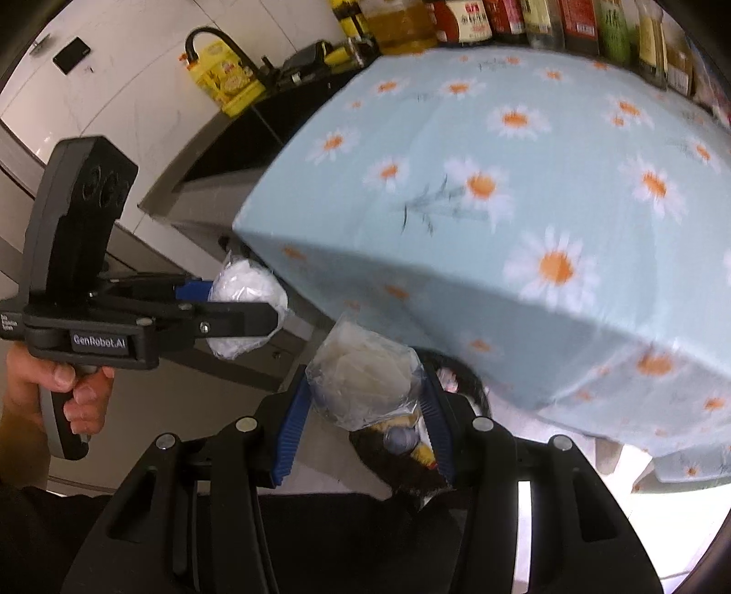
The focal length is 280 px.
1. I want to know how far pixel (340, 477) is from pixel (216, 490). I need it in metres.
1.094 m
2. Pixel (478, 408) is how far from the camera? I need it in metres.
0.425 m
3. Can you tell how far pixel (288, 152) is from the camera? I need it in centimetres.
29.8 cm
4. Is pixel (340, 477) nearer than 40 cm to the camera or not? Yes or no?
No
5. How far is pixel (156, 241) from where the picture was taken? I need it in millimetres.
591 mm
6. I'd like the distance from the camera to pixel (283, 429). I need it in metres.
0.079 m
